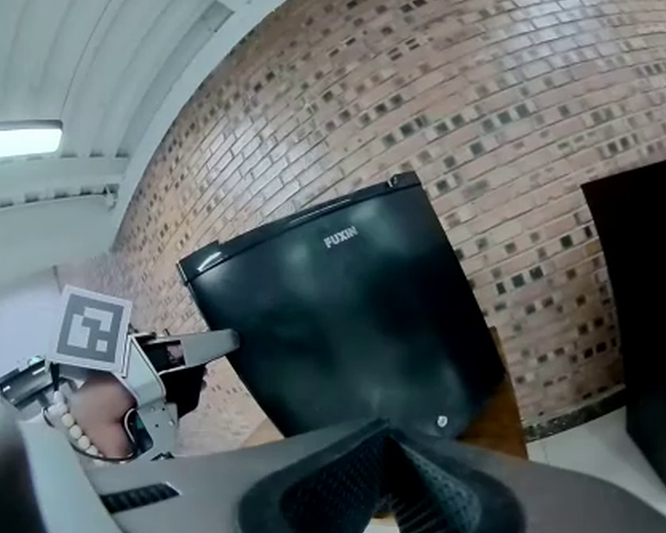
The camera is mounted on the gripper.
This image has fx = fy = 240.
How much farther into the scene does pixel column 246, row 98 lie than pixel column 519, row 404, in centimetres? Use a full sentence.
Relative to pixel column 519, row 404, pixel column 246, row 98 is further back by 33.6 centimetres.

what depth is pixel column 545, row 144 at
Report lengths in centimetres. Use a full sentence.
Along the camera's viewing axis, pixel column 545, row 144 is 58.4 centimetres out.

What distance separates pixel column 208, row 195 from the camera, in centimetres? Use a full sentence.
The distance from the camera to pixel column 208, row 195 is 128.2 centimetres.

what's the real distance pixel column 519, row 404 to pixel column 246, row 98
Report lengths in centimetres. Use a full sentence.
The distance from pixel column 519, row 404 to pixel column 246, row 98 is 191.4 centimetres.

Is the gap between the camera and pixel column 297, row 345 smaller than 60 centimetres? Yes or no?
yes

